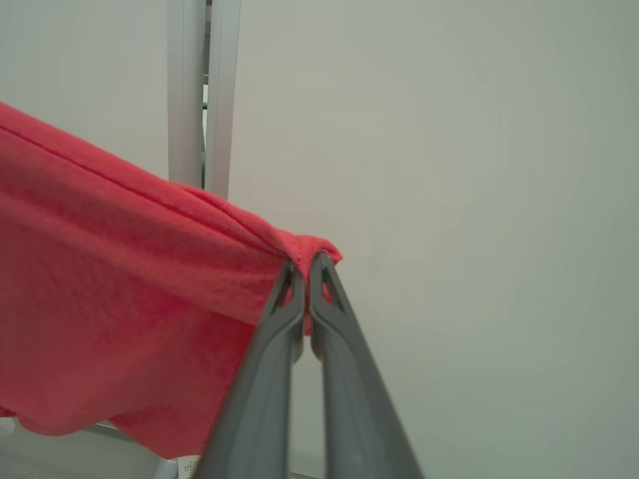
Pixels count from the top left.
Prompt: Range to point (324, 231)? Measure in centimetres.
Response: Looks like 39.3 centimetres.

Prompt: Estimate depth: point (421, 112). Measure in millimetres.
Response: Close to 343 millimetres.

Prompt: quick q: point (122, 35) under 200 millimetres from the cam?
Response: no

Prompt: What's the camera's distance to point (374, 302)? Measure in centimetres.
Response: Roughly 42.3 centimetres.

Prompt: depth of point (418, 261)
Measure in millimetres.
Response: The camera is 399 millimetres from point (418, 261).

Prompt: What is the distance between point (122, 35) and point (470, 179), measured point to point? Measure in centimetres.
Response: Roughly 41.4 centimetres.

